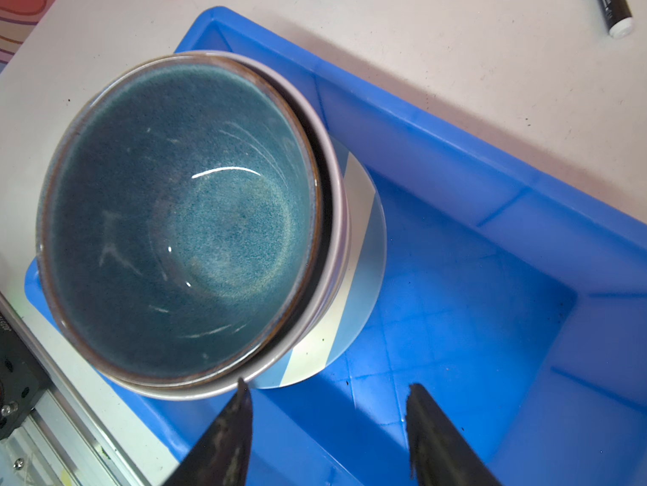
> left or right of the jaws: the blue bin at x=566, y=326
Right
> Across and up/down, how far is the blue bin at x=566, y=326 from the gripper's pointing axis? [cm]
Right: 18.5cm, down: 7.0cm
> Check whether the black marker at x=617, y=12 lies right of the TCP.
Yes
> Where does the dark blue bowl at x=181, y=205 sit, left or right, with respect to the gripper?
Left
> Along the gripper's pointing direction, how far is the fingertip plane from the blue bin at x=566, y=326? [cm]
Approximately 10.5cm
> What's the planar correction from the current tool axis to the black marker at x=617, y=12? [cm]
Right: 25.3cm, up: 13.9cm
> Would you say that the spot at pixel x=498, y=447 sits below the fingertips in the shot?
Yes
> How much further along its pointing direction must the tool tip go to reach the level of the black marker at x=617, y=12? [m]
Approximately 0.239m
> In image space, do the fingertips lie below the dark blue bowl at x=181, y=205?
Yes
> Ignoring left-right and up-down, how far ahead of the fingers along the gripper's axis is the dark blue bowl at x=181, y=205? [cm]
Approximately 11.8cm
